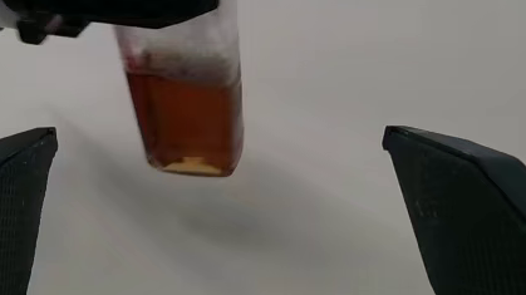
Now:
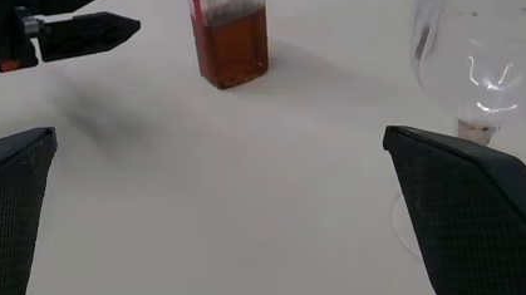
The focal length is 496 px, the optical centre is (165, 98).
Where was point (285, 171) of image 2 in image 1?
[221, 189]
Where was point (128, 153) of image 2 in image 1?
[79, 175]
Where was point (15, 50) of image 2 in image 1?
moved
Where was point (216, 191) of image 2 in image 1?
[158, 209]
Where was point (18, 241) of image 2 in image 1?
on the gripper
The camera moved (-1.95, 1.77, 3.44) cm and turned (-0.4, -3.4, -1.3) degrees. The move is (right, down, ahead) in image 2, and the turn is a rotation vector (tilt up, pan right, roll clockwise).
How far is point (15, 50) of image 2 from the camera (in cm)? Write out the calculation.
Match in image 1: it moved, so can't triangulate
Estimated depth ≈ 33.6 cm
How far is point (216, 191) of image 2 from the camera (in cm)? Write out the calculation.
Match in image 1: (158, 209)
Lens distortion: small
Without the rotation = (158, 209) rotated by (0.4, 3.4, 1.3) degrees = (185, 206)
Parallax in x = 185 - 216 = -31 px
Pixels from centre = 185 - 165 = 20 px
Depth = (focal length × move right - pixels from centre × move ahead) / parallax = (496 × (-1.95) - 20 × 3.44) / (-31) = (-967.2 - 68.8) / (-31) = -1036 / (-31) = 33.4 cm
